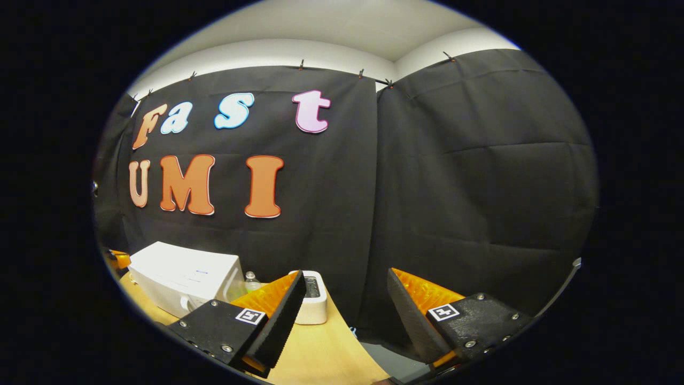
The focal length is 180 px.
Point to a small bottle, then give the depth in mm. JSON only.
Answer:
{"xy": [250, 277], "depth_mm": 456}

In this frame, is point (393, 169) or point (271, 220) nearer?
point (271, 220)

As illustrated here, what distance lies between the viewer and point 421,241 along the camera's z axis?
66.0 centimetres

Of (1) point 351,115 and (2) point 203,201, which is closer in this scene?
(2) point 203,201

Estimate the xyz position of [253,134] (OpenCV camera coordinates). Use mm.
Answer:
(-405, -317, 647)

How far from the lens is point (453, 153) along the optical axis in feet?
1.824

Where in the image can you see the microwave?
(184, 277)

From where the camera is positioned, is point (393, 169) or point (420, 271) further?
point (393, 169)

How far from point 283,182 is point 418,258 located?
2.353 feet

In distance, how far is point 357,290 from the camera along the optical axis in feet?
2.890

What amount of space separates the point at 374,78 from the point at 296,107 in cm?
65.0

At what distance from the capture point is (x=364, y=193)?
2.788 ft

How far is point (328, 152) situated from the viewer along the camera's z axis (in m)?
0.796

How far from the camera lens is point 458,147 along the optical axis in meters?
0.534

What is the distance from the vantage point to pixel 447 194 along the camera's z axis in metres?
0.582

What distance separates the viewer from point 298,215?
2.518 ft

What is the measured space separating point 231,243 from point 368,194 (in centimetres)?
73.4

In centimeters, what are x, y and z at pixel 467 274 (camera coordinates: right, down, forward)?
(47.1, 33.1, 45.1)

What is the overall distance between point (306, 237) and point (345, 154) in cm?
50.0

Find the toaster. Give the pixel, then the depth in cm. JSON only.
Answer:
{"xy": [312, 302], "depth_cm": 41.9}
